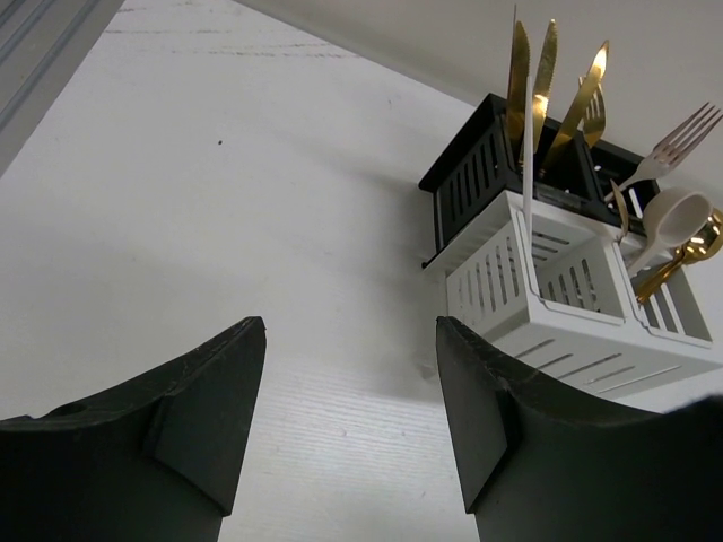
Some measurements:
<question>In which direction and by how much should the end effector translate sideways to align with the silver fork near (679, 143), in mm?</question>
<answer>298mm to the right</answer>
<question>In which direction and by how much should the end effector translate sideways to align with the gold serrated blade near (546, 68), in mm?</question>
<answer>148mm to the right</answer>
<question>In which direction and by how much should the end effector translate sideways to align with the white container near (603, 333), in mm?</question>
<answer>163mm to the right</answer>
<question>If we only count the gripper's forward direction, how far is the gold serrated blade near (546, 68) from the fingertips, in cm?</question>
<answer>About 26cm</answer>
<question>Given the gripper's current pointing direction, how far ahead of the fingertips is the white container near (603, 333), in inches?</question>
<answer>About 3in</answer>
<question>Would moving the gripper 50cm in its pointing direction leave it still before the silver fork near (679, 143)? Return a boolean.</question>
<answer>False</answer>
